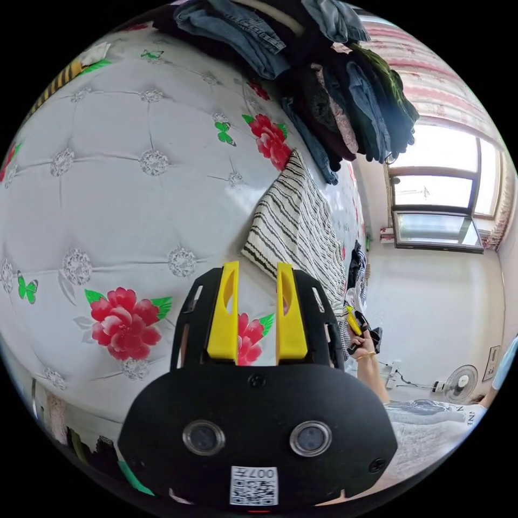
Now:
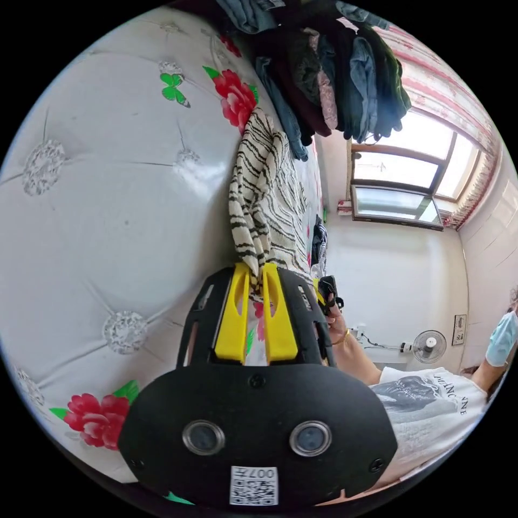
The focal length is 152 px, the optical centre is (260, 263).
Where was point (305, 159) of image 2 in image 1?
[335, 183]
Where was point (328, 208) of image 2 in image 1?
[371, 236]
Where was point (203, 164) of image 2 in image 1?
[245, 183]
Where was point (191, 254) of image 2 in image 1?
[233, 234]
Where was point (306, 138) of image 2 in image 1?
[335, 165]
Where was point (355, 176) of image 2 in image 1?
[397, 202]
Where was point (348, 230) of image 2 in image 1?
[391, 259]
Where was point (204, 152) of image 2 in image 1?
[246, 175]
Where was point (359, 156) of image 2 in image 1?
[398, 181]
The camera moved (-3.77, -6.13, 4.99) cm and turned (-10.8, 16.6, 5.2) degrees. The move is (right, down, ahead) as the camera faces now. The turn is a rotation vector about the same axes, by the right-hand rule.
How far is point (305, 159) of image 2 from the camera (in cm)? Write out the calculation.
Same point in image 1: (335, 183)
Lens distortion: too large to triangulate
Depth ≈ 40.3 cm
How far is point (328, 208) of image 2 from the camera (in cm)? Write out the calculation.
Same point in image 1: (371, 236)
Lens distortion: too large to triangulate
Depth ≈ 195.6 cm
